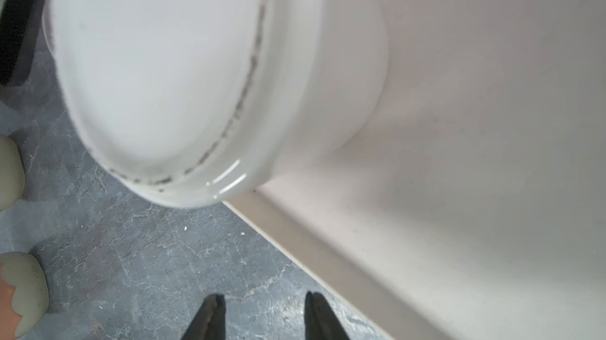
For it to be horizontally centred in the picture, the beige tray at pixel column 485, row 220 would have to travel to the left.
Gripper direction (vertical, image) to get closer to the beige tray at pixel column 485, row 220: up.
